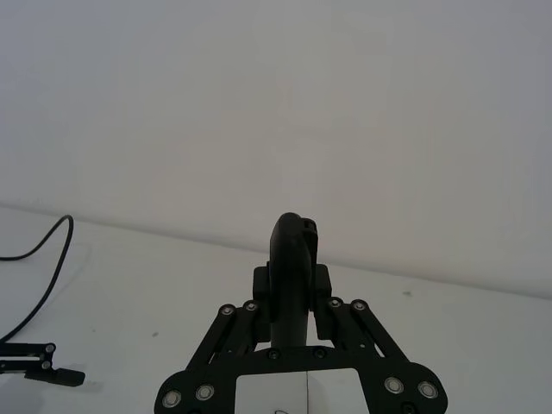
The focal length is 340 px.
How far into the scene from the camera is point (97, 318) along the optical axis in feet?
1.184

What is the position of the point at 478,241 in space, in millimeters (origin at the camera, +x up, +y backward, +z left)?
(-45, -435, -259)

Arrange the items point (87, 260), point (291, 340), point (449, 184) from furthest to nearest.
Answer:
point (87, 260), point (449, 184), point (291, 340)

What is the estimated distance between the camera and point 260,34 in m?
0.381

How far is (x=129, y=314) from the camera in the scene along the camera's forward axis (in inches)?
14.45

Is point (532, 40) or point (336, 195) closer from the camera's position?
point (532, 40)

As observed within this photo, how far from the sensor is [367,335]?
0.435ft

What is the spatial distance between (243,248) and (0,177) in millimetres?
426

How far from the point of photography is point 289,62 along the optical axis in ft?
1.275

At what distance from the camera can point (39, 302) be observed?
1.225 ft

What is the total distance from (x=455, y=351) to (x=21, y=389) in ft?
1.325

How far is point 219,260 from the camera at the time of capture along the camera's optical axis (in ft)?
1.516

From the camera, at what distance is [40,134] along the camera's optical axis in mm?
505

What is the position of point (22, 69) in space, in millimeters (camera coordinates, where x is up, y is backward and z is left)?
(189, -461, 350)

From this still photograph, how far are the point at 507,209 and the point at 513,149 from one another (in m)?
0.075

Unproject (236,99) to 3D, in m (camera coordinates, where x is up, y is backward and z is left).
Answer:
(0.134, -0.421, 0.051)

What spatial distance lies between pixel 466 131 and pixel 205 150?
12.69 inches

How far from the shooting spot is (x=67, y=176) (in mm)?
532

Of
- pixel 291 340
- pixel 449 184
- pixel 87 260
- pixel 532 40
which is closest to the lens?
pixel 291 340

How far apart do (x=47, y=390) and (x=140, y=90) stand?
0.348m

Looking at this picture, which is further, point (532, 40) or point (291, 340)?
point (532, 40)

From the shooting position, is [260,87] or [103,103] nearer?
[260,87]

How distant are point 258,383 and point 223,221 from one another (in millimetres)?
414
